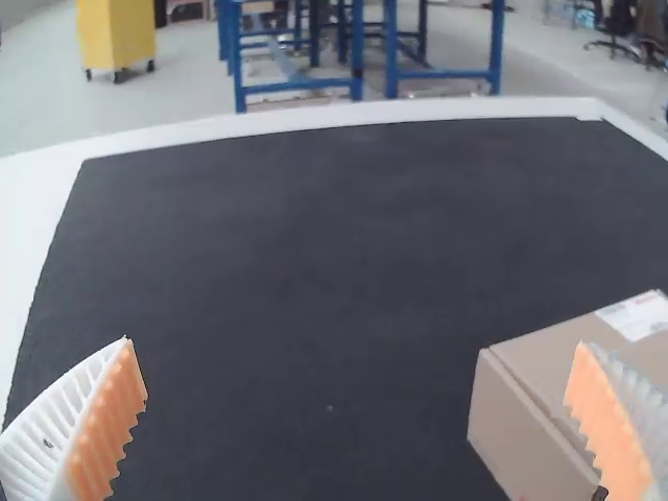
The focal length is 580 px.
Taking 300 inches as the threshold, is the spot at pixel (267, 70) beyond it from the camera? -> No.
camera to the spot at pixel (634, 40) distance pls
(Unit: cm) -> The depth is 491.6 centimeters.
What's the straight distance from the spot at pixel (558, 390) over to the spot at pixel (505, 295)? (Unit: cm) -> Roughly 24.6 centimeters.
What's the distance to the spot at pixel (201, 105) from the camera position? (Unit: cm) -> It's 312.7 centimeters away.
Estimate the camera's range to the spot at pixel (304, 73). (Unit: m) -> That's 3.441 meters.
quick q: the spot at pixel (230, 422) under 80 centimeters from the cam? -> Yes.
